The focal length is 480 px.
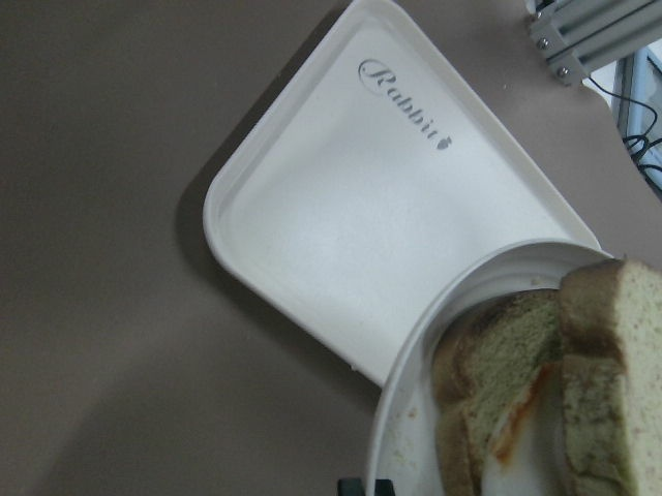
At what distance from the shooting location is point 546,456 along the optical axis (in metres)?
0.147

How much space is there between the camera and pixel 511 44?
42.1cm

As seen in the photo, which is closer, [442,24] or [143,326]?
[143,326]

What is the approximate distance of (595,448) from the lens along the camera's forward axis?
0.431ft

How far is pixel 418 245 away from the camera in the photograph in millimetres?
317

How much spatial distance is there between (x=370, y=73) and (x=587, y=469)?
0.266 meters

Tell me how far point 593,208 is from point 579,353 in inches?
13.62

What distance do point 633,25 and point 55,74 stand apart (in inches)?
16.20

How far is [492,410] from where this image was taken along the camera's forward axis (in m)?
0.158

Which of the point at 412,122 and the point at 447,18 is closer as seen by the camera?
the point at 412,122

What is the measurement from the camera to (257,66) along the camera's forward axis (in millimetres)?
280

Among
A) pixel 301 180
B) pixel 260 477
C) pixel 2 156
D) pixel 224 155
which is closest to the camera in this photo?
pixel 2 156

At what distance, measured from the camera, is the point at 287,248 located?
265 mm

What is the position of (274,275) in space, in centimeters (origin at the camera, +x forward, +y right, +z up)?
(25.8, -3.1, -1.3)

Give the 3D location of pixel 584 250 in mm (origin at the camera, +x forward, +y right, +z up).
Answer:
(205, 108, 0)

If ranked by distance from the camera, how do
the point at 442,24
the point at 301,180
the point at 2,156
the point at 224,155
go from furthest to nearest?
the point at 442,24, the point at 301,180, the point at 224,155, the point at 2,156

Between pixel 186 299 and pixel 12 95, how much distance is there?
118 mm

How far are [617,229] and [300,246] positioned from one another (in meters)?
0.343

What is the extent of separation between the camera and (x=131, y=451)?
0.682 feet

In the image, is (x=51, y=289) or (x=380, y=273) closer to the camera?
(x=51, y=289)

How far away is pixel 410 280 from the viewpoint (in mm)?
308

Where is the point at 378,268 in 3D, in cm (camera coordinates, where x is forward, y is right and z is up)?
(29.6, 2.9, -1.1)

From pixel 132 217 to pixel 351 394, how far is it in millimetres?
149
